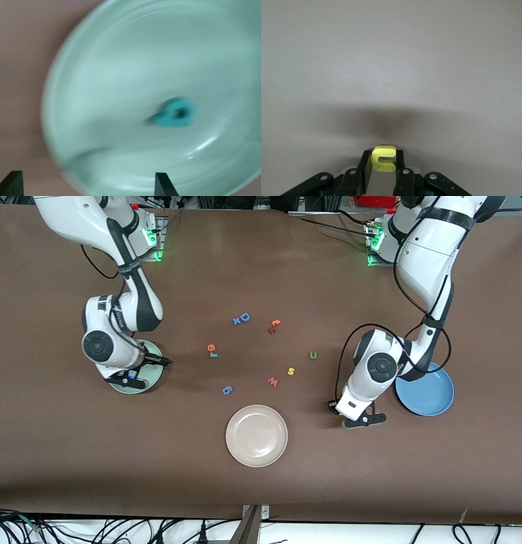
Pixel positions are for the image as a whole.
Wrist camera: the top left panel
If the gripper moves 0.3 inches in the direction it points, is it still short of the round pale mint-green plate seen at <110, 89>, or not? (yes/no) yes
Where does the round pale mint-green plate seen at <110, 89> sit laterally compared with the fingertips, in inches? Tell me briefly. 0.6 inches right or so.
